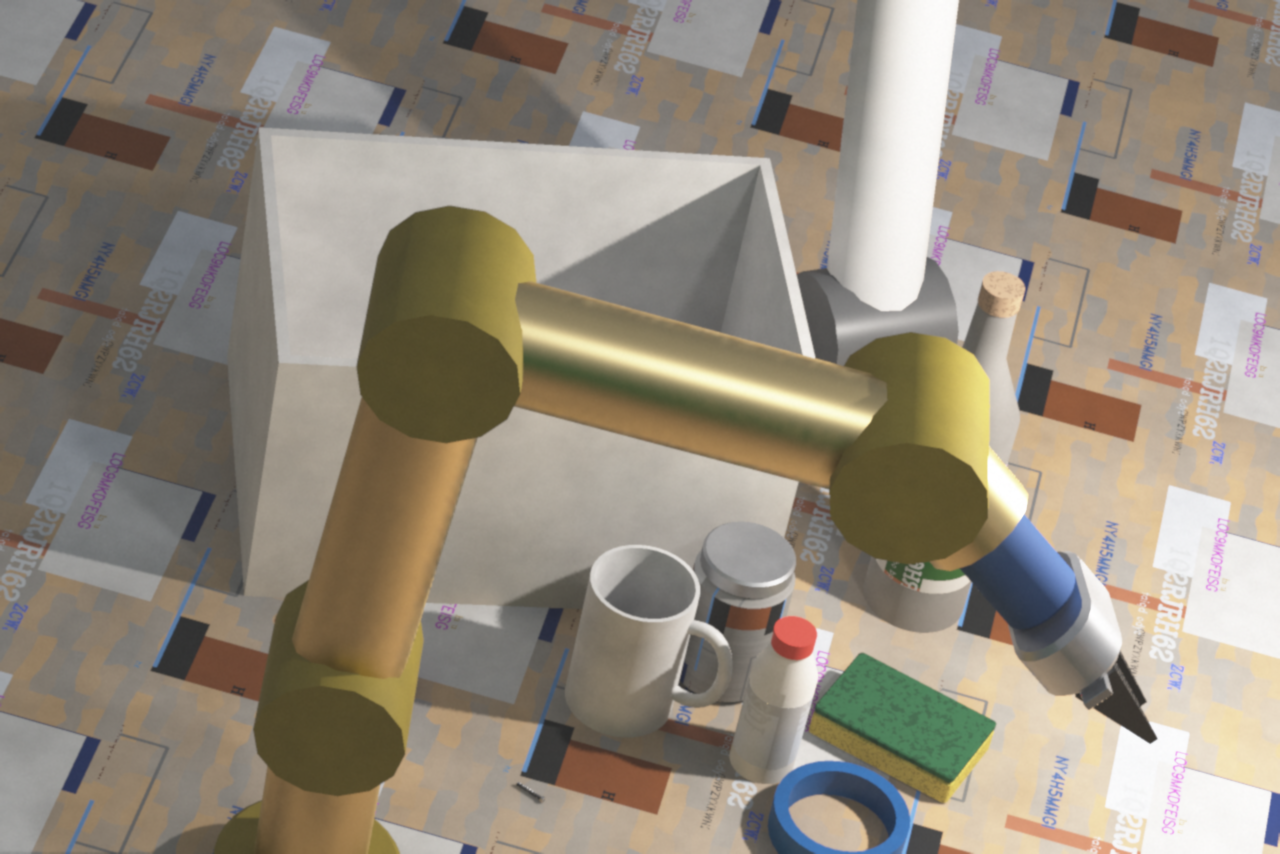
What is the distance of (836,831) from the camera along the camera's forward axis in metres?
2.959

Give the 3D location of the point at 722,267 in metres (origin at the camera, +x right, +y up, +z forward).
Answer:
(0.062, 0.120, 3.215)

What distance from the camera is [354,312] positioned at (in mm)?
3202

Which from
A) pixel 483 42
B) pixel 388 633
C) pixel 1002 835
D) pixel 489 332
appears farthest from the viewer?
pixel 483 42

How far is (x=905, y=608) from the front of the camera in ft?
10.214

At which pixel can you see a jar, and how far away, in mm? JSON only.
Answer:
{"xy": [738, 601], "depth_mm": 2969}

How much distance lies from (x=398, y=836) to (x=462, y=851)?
0.044 metres

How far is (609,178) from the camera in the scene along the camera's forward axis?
10.318 feet

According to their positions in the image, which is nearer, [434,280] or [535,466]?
[434,280]

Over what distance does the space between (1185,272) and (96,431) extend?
935mm

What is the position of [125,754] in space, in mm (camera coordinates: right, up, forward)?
(-350, -223, 2900)

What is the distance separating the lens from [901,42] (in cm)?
307.2

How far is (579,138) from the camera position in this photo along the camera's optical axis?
138.10 inches

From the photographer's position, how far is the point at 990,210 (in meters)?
3.529

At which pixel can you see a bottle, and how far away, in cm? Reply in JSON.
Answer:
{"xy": [776, 703], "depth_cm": 293.1}

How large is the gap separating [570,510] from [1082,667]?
1.772ft

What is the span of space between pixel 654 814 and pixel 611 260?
1.540ft

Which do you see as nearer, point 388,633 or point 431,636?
point 388,633

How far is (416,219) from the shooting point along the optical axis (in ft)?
8.248
